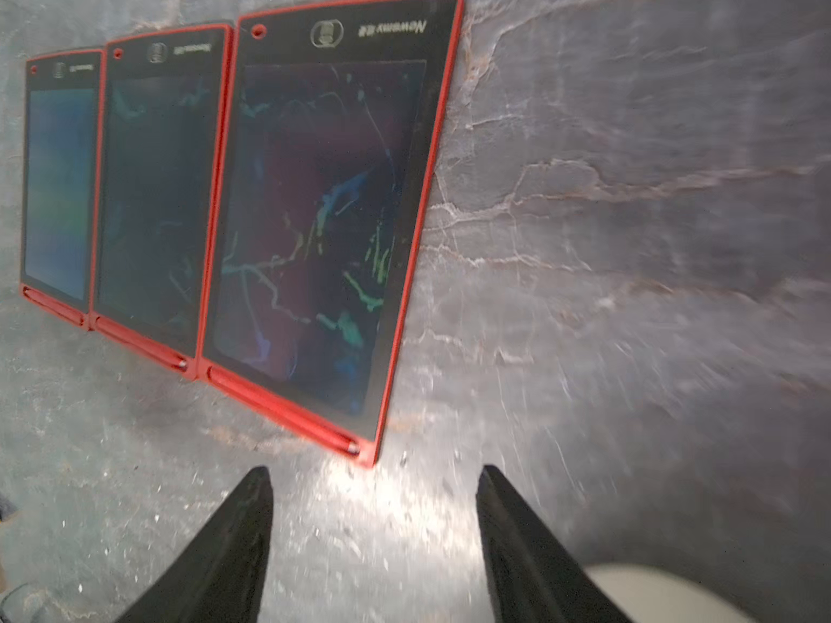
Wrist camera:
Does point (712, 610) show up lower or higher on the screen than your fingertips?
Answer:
Point (712, 610) is lower in the shot.
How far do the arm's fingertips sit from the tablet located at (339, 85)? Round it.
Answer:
The fingertips are 0.18 m from the tablet located at (339, 85).
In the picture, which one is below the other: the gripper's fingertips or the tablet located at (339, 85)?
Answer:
The gripper's fingertips appear below the tablet located at (339, 85) in the picture.
